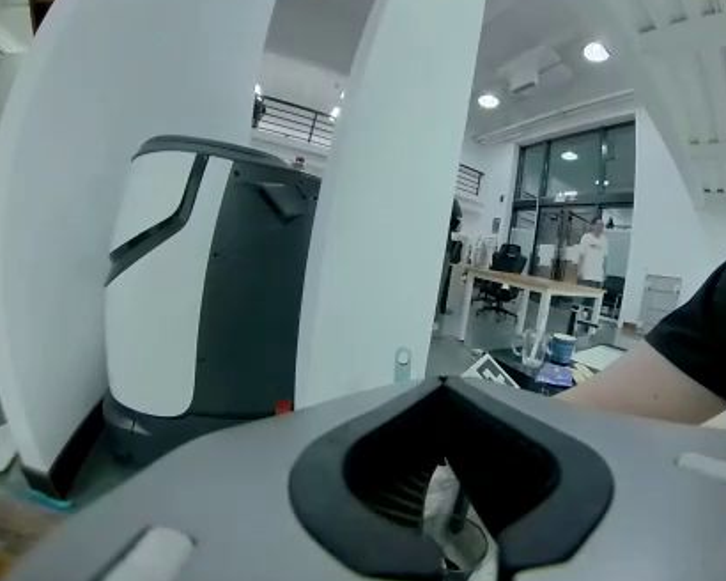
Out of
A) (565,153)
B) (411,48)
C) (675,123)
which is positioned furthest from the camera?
(565,153)

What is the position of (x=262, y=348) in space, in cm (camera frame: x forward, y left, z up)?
(82.5, 30.1, -17.3)

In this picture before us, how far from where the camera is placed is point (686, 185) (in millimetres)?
1643

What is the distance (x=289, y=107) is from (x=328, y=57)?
1.485m

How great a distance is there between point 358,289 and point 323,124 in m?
6.436

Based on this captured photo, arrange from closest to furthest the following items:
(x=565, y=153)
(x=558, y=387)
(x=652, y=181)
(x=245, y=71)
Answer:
(x=558, y=387) → (x=245, y=71) → (x=652, y=181) → (x=565, y=153)

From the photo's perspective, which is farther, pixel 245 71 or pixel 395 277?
pixel 245 71

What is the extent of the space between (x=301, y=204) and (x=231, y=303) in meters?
0.346

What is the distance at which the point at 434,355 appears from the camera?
2.248 meters

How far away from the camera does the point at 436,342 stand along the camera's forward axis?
8.400 feet

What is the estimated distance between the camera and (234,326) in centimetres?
78.3

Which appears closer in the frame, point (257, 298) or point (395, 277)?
point (395, 277)

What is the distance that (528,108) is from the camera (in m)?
4.818

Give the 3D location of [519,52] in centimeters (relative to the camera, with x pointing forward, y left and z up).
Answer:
(328.0, -272.8, 459.0)

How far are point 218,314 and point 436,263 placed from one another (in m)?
0.631

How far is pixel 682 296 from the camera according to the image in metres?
2.350

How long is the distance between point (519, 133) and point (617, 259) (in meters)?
4.222

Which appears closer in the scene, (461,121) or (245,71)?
(461,121)

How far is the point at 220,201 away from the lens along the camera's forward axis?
71.2 cm

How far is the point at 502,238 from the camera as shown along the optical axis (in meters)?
6.221

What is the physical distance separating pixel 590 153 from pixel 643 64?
16.214 feet

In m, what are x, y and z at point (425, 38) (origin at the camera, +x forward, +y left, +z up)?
(0.347, -0.084, 0.451)

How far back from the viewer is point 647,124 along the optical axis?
99.80 inches
